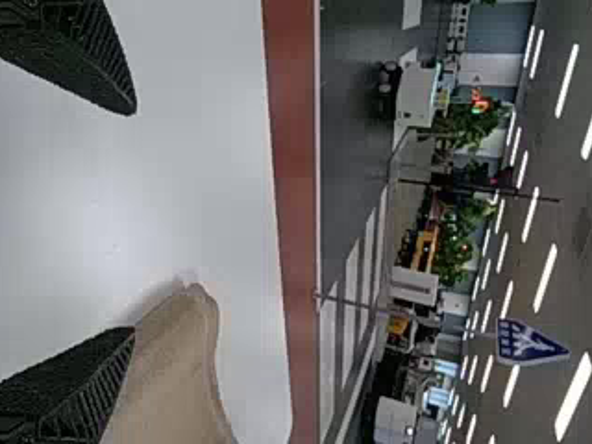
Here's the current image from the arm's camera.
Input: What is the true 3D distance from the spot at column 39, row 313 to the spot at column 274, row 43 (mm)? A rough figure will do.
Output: 2373 mm
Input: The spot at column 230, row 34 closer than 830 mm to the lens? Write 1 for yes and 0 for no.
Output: 1
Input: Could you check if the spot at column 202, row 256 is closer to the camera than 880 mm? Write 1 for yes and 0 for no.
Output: 1
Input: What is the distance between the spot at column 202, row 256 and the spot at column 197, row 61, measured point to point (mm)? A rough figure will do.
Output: 190 mm
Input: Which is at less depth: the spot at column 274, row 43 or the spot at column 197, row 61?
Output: the spot at column 197, row 61
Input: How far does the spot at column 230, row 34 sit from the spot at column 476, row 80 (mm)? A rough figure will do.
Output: 14322 mm
